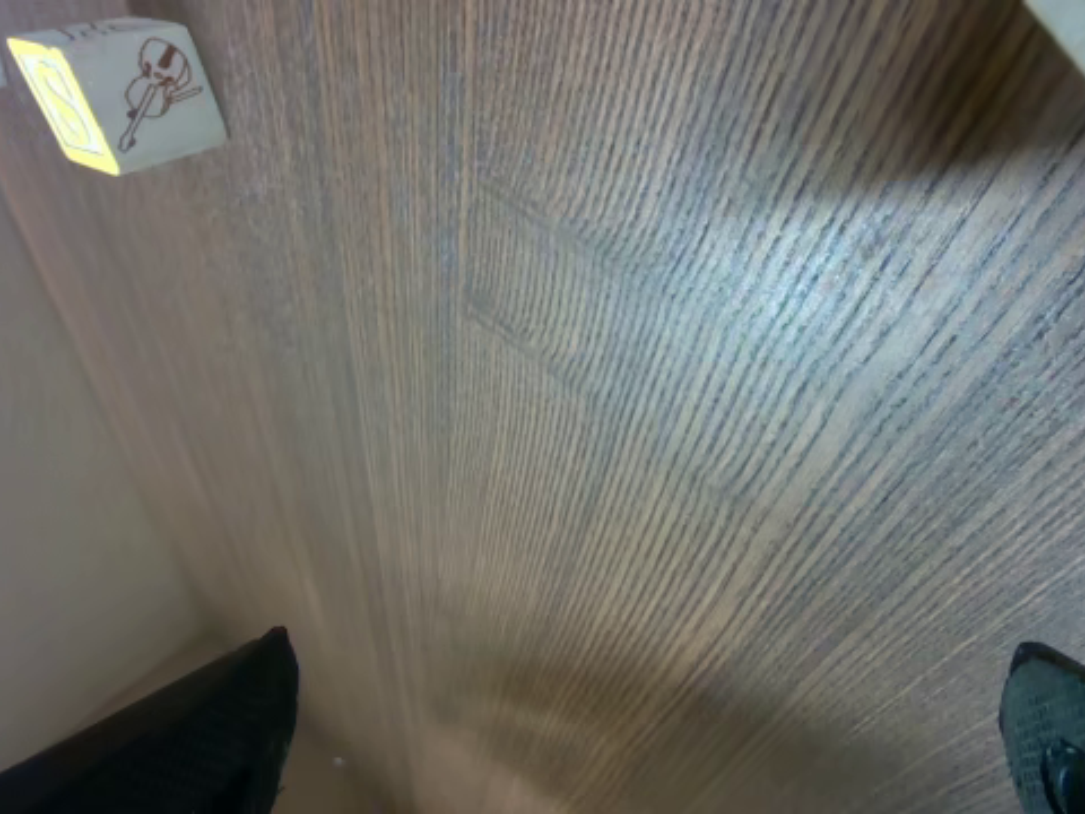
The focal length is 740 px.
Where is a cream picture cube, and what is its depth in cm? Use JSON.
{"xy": [111, 71], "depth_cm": 17.2}
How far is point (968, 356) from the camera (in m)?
0.112
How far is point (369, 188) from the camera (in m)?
0.175
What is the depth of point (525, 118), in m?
0.136
